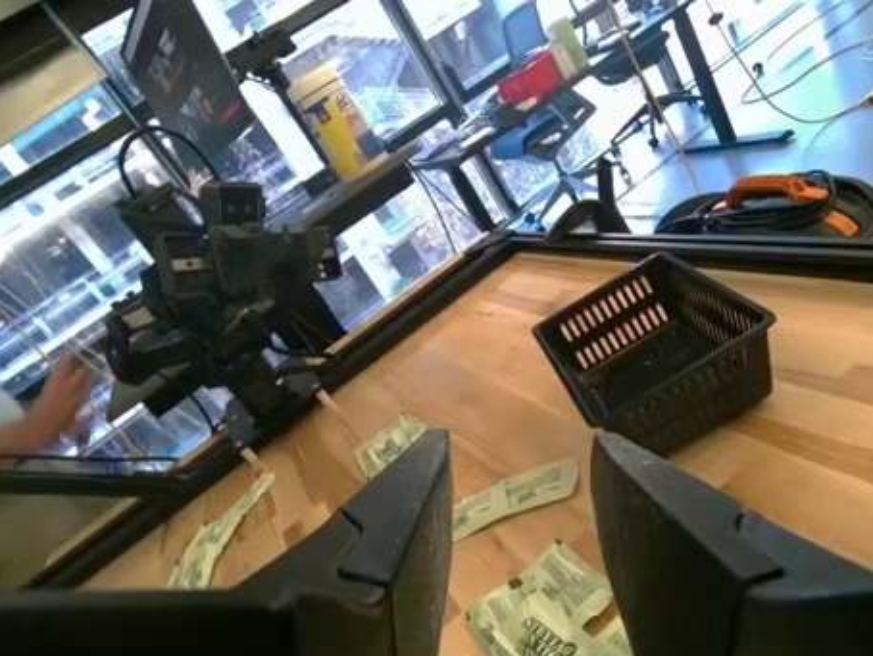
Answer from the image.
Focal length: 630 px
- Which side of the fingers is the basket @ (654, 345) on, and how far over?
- 12.4 cm right.
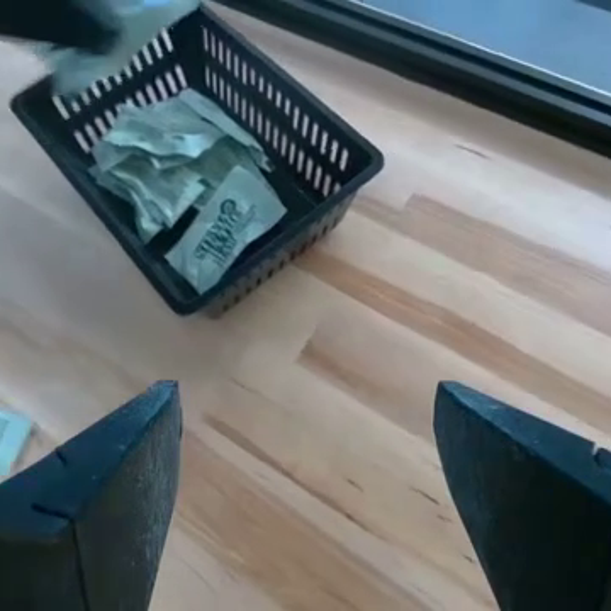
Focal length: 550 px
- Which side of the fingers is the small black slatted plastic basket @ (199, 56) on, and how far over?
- 4.8 cm left.
